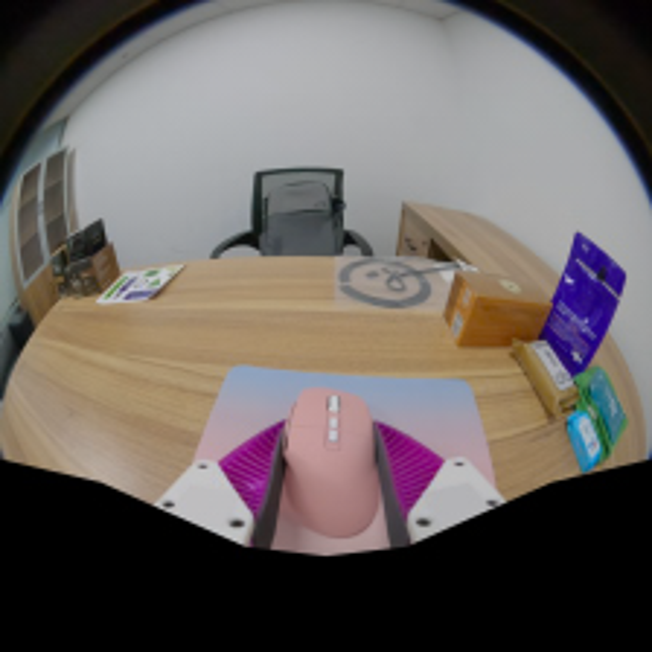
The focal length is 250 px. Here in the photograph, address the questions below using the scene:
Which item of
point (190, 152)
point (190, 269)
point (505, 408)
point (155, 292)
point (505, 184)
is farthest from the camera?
point (190, 152)

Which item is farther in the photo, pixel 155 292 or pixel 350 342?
pixel 155 292

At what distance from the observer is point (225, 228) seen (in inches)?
60.59

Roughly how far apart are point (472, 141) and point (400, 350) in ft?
5.64

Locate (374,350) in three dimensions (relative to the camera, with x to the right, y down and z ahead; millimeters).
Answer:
(55, 29, 290)

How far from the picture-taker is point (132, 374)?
0.799ft

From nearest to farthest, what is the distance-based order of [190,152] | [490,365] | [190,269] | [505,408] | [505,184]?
[505,408], [490,365], [190,269], [505,184], [190,152]

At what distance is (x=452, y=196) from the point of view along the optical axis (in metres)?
1.38

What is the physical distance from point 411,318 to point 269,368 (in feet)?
0.66

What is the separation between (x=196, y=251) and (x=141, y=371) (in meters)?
1.66

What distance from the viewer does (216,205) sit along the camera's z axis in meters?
1.43

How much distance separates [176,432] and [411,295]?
36.8cm

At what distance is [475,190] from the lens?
1217 mm

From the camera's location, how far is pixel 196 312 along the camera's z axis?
346 millimetres

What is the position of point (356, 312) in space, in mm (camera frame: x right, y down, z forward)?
(41, -17, 350)

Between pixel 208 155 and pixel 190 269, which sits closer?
pixel 190 269

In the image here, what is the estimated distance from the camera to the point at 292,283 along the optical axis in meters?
0.41

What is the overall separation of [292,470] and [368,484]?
0.163ft

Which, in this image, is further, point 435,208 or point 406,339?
point 435,208

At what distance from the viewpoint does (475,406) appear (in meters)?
0.22

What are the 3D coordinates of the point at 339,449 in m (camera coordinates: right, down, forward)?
(0.008, 0.076, 0.143)

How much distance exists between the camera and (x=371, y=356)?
0.28m

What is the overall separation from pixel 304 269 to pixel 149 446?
14.86 inches
